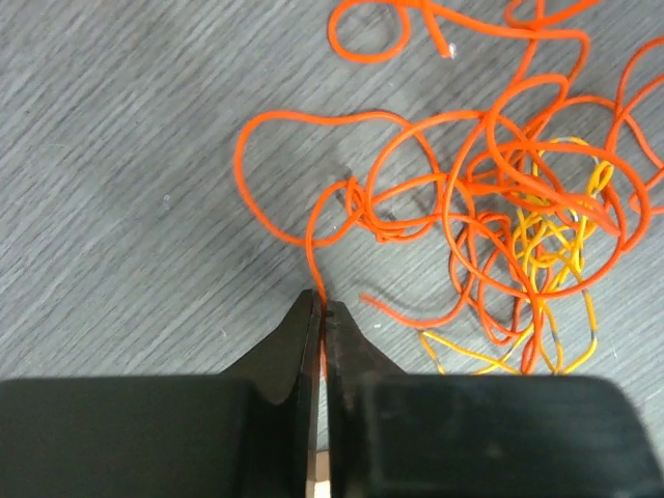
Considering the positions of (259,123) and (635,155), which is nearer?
(259,123)

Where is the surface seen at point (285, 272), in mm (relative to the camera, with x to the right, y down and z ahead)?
(-15, 8, 147)

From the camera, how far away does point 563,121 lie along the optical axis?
0.462 ft

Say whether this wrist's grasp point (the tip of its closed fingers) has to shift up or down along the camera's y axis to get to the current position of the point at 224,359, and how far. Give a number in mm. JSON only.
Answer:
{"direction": "down", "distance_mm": 20}

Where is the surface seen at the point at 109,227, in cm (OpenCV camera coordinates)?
(-6.6, -0.6, 13.2)

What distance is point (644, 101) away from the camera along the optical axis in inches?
5.60

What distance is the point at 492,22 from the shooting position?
0.413 feet

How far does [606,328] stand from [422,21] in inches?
5.40

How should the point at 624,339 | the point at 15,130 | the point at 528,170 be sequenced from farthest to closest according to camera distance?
1. the point at 624,339
2. the point at 528,170
3. the point at 15,130

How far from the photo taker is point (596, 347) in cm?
18.0

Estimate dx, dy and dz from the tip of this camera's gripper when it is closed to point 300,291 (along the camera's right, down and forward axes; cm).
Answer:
(-0.7, -0.5, 0.1)

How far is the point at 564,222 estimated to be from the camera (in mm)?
151

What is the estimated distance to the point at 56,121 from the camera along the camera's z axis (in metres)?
0.12

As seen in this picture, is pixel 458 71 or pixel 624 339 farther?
pixel 624 339

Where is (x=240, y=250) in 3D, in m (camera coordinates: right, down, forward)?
(-0.029, 0.001, 0.141)

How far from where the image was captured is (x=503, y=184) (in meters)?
0.14

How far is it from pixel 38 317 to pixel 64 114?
0.213 feet

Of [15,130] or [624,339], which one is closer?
[15,130]

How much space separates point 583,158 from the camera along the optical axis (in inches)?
5.77

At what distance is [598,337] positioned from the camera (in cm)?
17.8

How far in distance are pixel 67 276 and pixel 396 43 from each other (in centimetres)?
11.9

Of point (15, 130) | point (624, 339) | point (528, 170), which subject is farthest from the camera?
point (624, 339)

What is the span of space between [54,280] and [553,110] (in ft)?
0.53

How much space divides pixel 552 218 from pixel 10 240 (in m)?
0.17

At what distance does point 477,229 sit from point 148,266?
0.11 meters

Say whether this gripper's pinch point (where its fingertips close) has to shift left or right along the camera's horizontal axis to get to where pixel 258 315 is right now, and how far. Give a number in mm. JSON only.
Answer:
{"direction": "left", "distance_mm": 21}

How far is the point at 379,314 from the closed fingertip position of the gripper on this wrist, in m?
0.02
